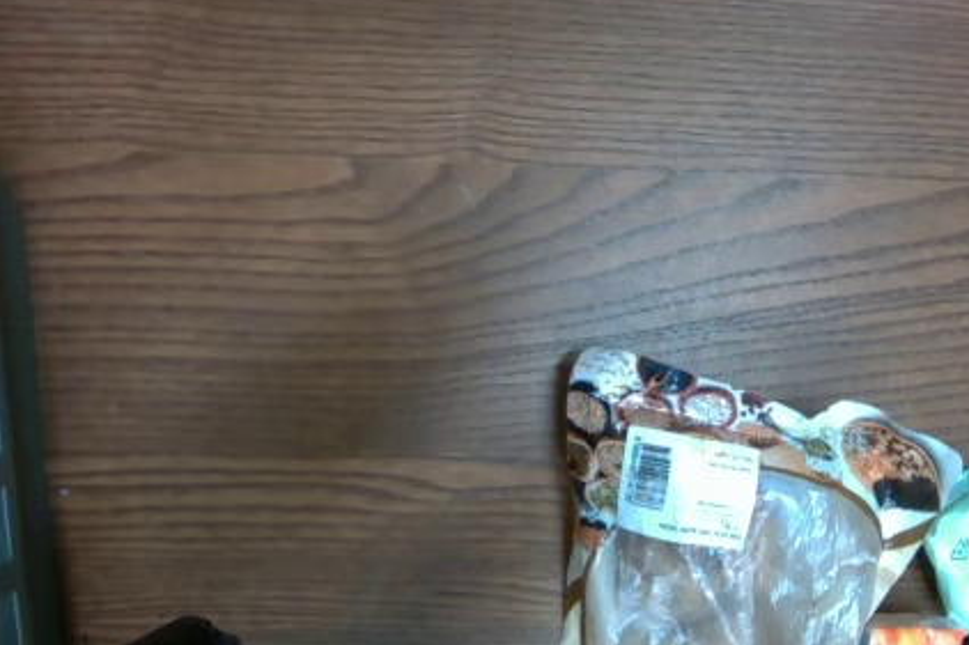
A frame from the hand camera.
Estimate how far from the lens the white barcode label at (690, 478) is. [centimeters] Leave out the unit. 27.0
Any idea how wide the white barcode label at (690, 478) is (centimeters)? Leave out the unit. 4.8
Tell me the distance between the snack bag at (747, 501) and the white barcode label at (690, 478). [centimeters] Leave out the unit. 2.2
